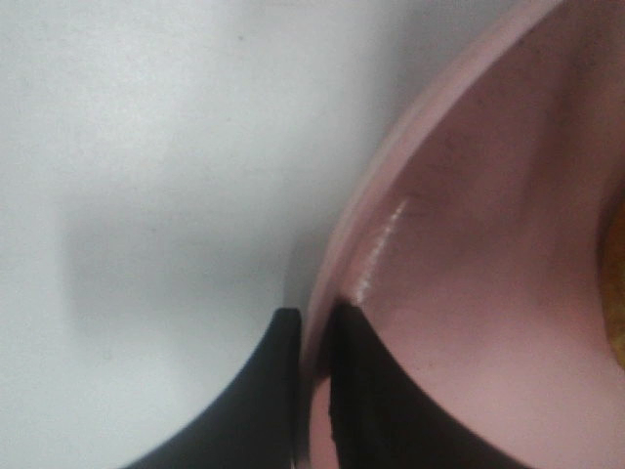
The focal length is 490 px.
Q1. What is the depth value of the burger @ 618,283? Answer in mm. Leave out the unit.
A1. 119

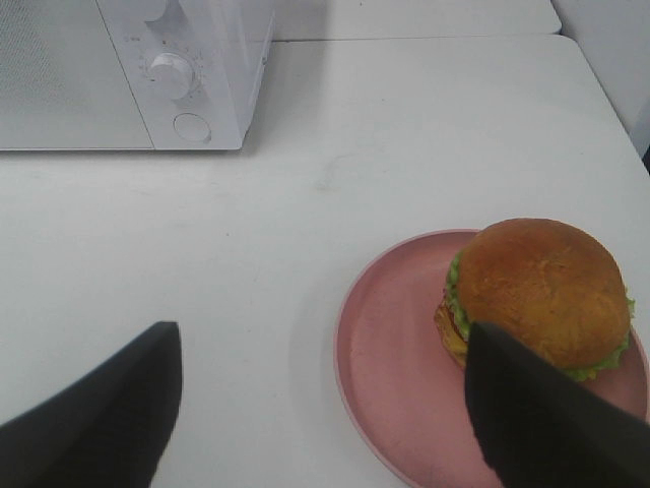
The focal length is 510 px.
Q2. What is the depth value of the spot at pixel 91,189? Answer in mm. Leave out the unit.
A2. 521

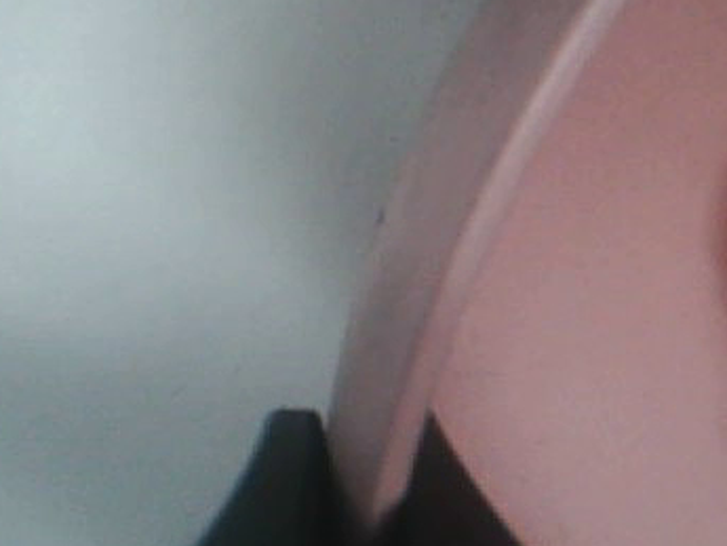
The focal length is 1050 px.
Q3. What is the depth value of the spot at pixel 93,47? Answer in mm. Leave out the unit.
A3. 189

